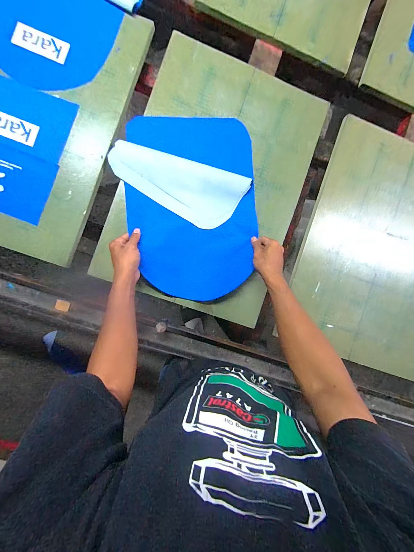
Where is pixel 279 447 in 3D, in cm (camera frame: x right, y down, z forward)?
(8.4, 19.8, 25.4)

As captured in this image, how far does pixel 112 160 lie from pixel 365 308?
0.78 meters

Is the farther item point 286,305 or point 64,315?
point 64,315

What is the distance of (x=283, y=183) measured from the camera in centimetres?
58.6

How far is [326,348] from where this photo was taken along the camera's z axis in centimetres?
38.1

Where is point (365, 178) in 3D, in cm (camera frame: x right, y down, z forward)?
(44.2, -27.3, 61.6)

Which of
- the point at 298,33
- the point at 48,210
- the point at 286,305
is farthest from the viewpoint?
the point at 298,33

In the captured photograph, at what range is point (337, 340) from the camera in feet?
2.03

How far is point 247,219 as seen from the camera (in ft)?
1.85

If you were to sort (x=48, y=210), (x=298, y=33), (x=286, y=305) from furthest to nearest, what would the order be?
(x=298, y=33)
(x=48, y=210)
(x=286, y=305)

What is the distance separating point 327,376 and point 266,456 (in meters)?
0.17

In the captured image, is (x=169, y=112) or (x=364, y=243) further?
(x=364, y=243)

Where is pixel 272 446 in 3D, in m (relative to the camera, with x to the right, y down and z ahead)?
(0.076, 0.198, 0.256)

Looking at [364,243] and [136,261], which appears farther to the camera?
[364,243]

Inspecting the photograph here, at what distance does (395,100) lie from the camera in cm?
60.4

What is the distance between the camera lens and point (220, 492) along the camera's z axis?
0.639ft

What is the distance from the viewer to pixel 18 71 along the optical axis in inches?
20.99

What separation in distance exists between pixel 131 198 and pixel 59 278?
0.27 meters

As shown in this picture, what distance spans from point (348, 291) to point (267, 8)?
800 millimetres

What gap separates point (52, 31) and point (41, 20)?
3.7 centimetres

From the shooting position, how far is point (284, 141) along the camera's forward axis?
0.59m

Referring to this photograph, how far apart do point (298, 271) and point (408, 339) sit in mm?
397

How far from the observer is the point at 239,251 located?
56.1 cm
